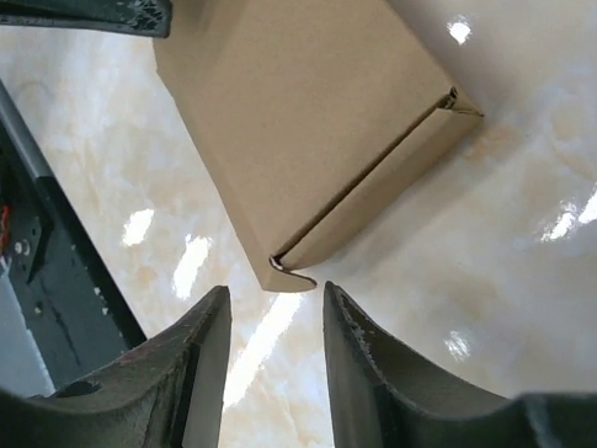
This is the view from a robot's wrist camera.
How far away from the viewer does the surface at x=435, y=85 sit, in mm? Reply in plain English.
From the viewpoint of this photo, the surface at x=435, y=85 is 133 mm away.
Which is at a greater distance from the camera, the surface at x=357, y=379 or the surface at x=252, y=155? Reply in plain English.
For the surface at x=357, y=379 versus the surface at x=252, y=155, the deeper object is the surface at x=252, y=155.
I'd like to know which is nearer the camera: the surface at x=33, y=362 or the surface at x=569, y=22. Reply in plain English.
Depth-wise, of the surface at x=33, y=362 and the surface at x=569, y=22, the nearer is the surface at x=569, y=22.
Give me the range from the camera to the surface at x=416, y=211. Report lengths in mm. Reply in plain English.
The scene depth at the surface at x=416, y=211 is 168 mm.
